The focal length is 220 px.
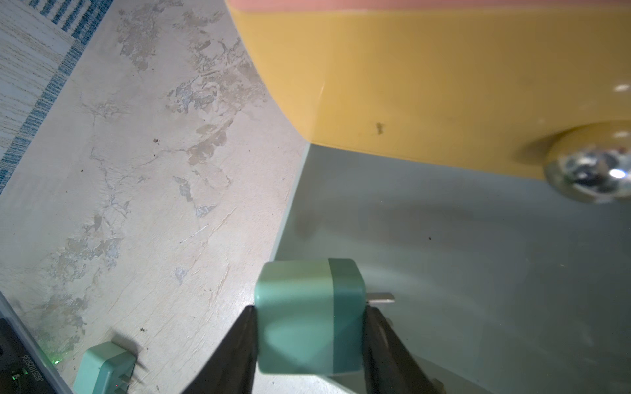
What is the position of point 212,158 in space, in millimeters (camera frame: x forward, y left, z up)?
(271, 121, 42)

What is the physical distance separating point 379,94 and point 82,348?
412 millimetres

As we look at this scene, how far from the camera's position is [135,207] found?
28.7cm

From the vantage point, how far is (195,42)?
315 millimetres

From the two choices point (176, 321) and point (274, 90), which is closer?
point (274, 90)

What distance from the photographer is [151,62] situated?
0.330m

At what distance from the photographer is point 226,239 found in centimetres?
24.6

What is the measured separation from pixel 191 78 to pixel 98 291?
0.283 meters

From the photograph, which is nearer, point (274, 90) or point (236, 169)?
point (274, 90)

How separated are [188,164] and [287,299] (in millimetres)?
253

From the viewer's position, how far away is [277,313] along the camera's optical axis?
0.274 feet

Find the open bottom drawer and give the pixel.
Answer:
[478, 255]

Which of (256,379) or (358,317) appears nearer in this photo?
(358,317)

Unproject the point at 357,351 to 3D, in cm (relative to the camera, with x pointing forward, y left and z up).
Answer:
(8.4, -1.7, -5.5)

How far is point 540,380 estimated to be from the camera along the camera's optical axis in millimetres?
159

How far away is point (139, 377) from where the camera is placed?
0.242m

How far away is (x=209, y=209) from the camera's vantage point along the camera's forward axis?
0.848 feet

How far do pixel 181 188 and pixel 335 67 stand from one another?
0.877ft
